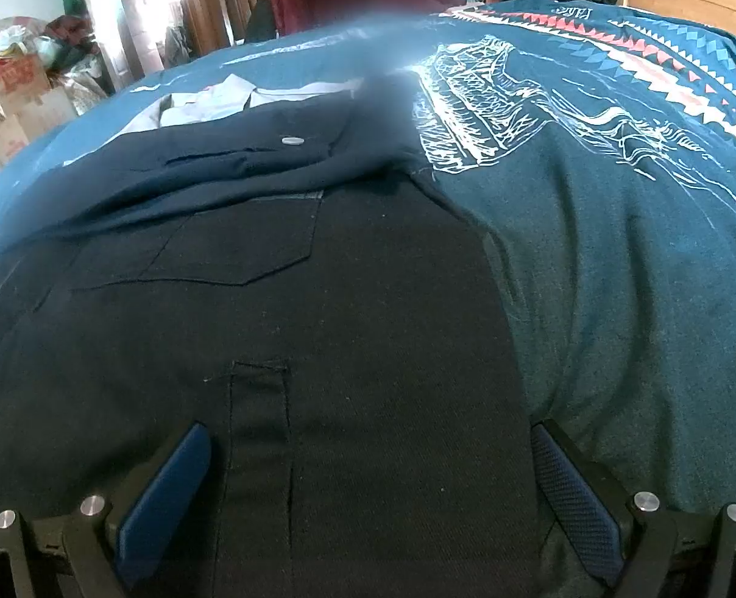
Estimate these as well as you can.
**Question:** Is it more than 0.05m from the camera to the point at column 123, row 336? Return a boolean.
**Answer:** True

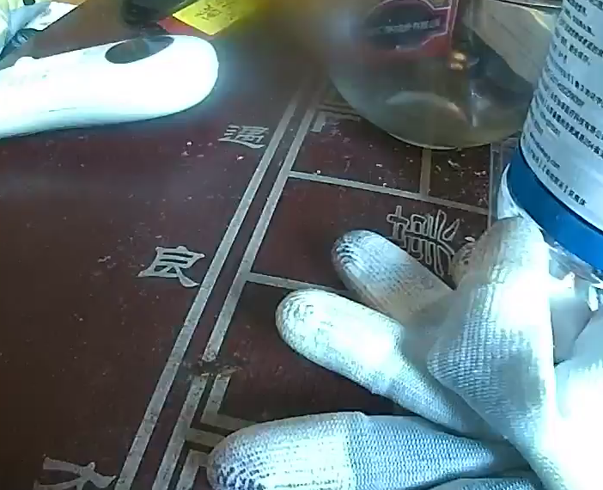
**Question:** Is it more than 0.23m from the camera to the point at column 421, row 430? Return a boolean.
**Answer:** False

